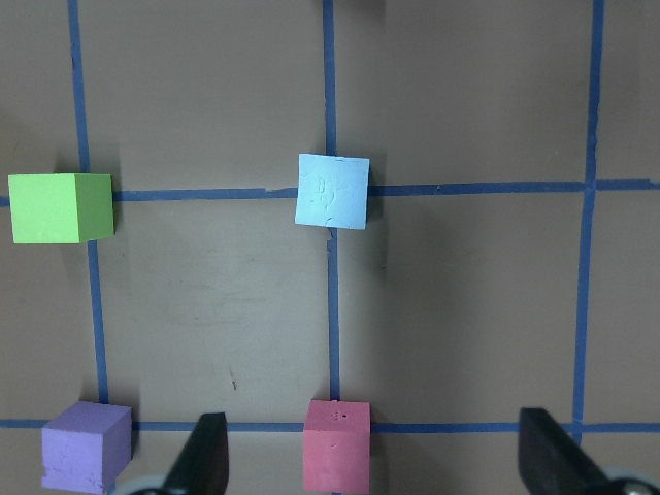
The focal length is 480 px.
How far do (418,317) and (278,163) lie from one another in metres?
0.200

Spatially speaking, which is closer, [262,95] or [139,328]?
[262,95]

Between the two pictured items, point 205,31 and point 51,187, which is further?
point 205,31

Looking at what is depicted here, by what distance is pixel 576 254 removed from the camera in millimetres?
451

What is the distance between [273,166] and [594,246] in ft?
1.022

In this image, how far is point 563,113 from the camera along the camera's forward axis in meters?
0.435

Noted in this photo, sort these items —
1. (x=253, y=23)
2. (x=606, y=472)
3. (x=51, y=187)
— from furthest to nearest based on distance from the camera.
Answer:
1. (x=606, y=472)
2. (x=253, y=23)
3. (x=51, y=187)

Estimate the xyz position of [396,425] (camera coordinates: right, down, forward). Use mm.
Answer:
(64, 177, 482)

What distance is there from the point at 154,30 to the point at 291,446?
42.6cm

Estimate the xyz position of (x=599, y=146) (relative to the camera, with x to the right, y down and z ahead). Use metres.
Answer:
(0.244, -0.094, 0.437)

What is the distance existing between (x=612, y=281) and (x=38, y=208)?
523 mm

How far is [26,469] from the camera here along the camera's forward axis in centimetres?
50.9

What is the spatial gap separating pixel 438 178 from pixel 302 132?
0.135 m

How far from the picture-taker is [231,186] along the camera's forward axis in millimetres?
459

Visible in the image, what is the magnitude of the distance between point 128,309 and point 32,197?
13.8 cm

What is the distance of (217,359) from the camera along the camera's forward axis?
48.3cm

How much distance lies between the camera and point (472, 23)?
0.429m

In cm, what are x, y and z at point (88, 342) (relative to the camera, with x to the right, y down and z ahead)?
(-24.9, 9.5, 48.7)

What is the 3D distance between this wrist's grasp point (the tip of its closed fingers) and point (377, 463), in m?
0.367

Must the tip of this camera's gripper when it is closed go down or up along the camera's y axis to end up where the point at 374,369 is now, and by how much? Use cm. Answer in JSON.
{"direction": "down", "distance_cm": 6.2}

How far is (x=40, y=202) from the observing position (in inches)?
16.10

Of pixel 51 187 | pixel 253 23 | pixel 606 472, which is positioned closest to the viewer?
pixel 51 187

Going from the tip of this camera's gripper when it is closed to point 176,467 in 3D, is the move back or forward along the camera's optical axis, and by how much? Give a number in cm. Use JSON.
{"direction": "back", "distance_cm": 4.6}

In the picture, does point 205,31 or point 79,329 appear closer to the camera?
point 205,31

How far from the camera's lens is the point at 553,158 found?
1.445ft

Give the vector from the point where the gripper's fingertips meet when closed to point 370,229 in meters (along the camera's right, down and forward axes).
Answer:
(0.024, -0.077, 0.297)

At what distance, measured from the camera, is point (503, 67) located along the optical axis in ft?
1.419
